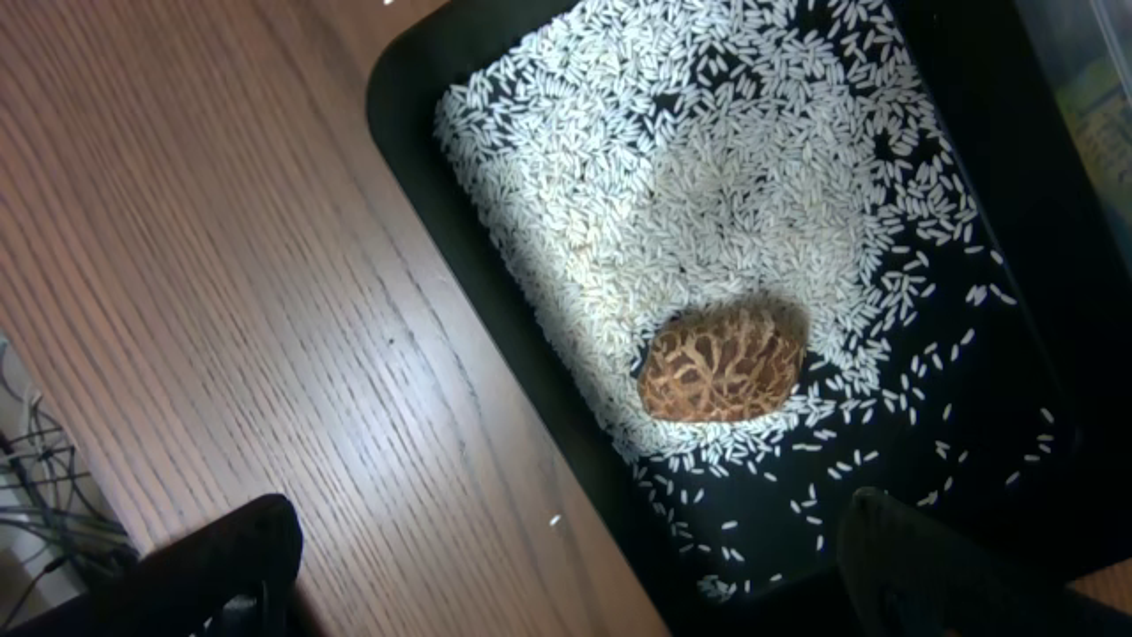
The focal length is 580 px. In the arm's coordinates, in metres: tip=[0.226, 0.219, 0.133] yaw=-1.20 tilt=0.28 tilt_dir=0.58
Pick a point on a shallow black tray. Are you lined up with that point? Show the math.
Shallow black tray: at (1055, 528)
Spot straight below the gripper: (587, 342)
Offset right in the picture: about 0.184 m
Offset up in the picture: about -0.066 m
Picture right, in the arm's axes = (cos(yaw), sin(yaw)) = (cos(-1.20), sin(-1.20)) = (0.362, -0.932)
Picture up, in the arm's axes = (-sin(yaw), cos(yaw)) = (0.932, 0.362)
Move = offset right * picture right + offset up * picture up = 0.184 * (0.362, -0.932) + (-0.066) * (0.932, 0.362) = (0.005, -0.195) m
Target = tip + move = (0.226, 0.219) + (0.005, -0.195) = (0.231, 0.024) m
Distance to move = sqrt(0.005^2 + (-0.195)^2) = 0.195 m
Lined up (within 0.02 m)? 0.195 >= 0.02, so no
